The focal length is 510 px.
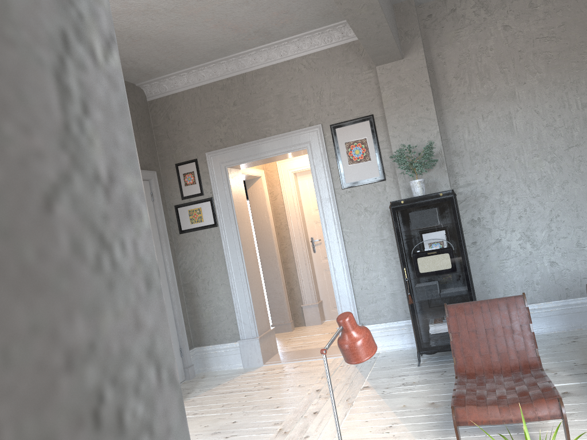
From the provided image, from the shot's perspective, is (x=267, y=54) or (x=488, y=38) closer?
(x=488, y=38)

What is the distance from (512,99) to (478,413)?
3.26m

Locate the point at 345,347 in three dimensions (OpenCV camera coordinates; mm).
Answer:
(79, 329, 1309)

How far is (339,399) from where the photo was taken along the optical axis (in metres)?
4.00

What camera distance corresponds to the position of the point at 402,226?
14.6ft

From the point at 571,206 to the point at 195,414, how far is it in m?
3.80

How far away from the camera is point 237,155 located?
5501 mm

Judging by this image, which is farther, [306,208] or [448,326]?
[306,208]

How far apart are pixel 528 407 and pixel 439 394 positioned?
4.55ft

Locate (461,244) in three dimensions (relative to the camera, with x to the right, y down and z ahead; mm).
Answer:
(1237, 207, 4309)

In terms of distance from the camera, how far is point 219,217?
5589 millimetres

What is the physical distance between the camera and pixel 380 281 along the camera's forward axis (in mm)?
5139

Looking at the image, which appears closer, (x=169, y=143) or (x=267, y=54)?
(x=267, y=54)

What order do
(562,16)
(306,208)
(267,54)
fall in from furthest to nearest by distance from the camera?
(306,208) > (267,54) > (562,16)

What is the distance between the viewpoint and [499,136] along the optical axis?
4.77 metres

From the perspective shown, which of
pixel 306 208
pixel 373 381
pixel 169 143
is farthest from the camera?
pixel 306 208

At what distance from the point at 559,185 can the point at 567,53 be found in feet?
3.90

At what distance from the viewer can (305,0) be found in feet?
14.4

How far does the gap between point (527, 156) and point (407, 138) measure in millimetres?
1114

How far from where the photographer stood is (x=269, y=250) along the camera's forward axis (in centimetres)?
713

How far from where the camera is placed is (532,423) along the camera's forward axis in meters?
2.97

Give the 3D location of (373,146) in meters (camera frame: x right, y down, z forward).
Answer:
(0.58, -0.74, 5.10)

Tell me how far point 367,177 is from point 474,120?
1.16m
